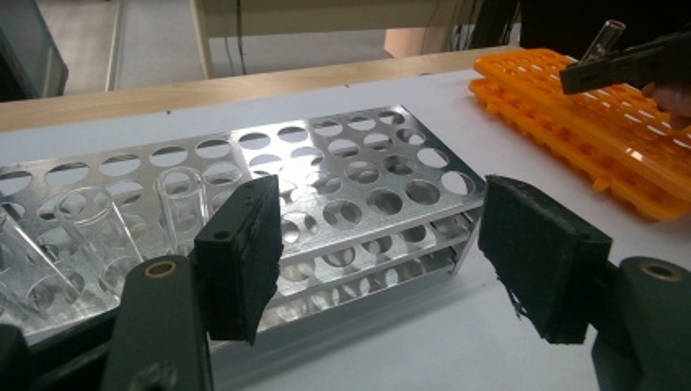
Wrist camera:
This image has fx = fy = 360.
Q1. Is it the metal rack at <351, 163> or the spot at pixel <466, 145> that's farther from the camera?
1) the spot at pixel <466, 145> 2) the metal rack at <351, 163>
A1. 1

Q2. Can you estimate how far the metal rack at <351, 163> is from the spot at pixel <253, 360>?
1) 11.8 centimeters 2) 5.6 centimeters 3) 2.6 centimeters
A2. 1

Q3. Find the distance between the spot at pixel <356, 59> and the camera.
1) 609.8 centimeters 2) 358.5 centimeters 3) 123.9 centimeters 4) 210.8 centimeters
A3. 4

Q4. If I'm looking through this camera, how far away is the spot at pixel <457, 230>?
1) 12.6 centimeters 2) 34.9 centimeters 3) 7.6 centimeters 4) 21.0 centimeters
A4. 4

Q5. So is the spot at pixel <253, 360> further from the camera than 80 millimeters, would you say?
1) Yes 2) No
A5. 1

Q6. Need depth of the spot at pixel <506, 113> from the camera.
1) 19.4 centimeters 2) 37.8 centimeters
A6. 2

